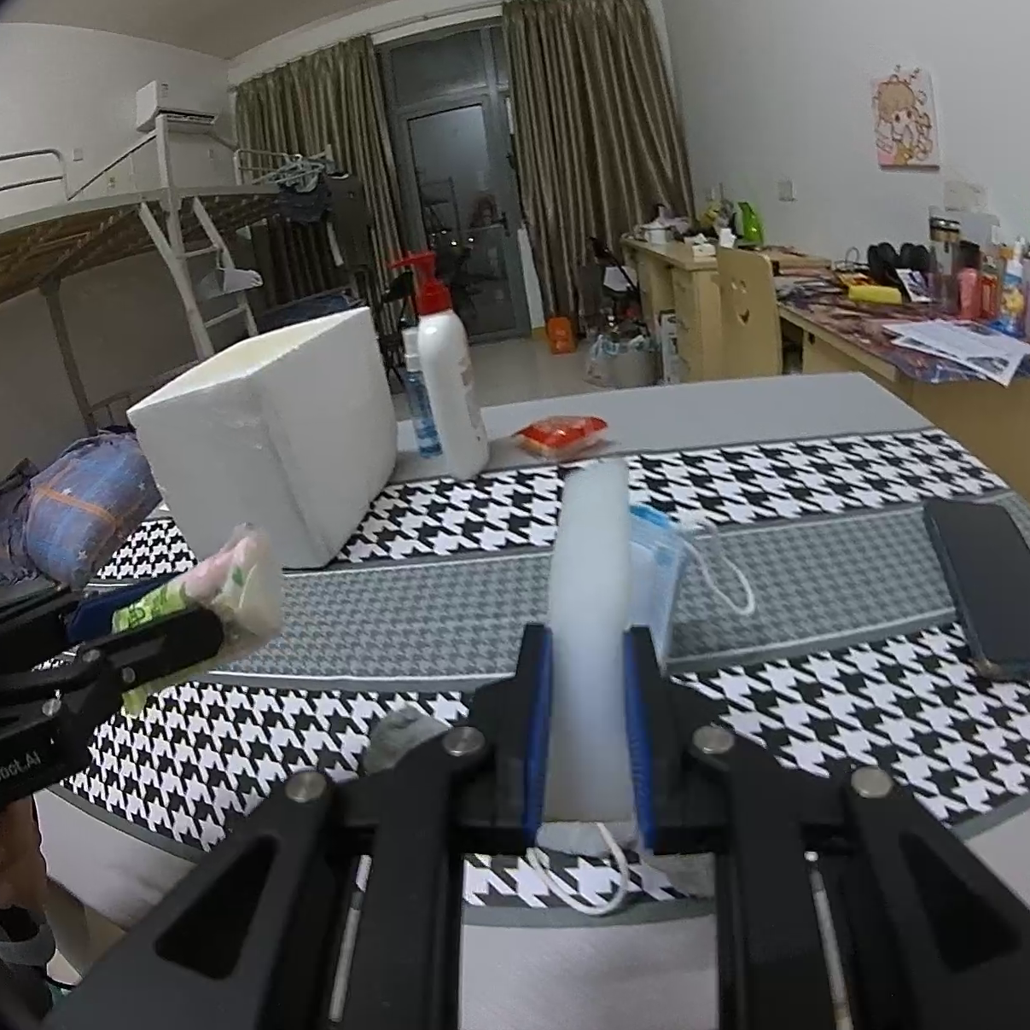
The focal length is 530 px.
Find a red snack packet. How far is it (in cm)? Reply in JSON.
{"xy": [563, 435], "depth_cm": 45.2}
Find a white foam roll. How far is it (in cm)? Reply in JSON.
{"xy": [590, 608], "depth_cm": 12.1}
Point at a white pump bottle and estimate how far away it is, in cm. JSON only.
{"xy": [447, 385], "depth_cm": 41.1}
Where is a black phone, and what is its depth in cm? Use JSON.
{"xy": [997, 590], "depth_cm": 23.7}
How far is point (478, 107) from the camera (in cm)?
299.1
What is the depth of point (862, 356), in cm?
69.4
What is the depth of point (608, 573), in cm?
13.0
